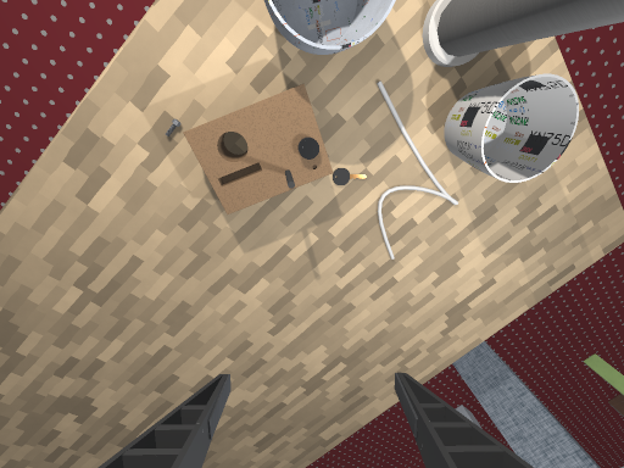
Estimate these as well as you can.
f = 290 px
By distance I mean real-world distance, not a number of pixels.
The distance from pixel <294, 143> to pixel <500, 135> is 345 mm.
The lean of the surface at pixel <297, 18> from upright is 90°.
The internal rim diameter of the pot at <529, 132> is 124 mm.
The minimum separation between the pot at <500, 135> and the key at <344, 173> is 136 mm.
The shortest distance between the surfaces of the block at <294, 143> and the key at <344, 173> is 18 mm.
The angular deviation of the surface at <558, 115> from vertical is 5°.
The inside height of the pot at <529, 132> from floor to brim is 102 mm.
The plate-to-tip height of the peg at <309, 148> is 11 mm.
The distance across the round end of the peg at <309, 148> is 27 mm.
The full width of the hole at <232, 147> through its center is 38 mm.
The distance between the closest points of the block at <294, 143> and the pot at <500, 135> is 186 mm.
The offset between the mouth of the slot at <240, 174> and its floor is 20 mm.
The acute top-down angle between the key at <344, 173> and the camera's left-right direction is 1°.
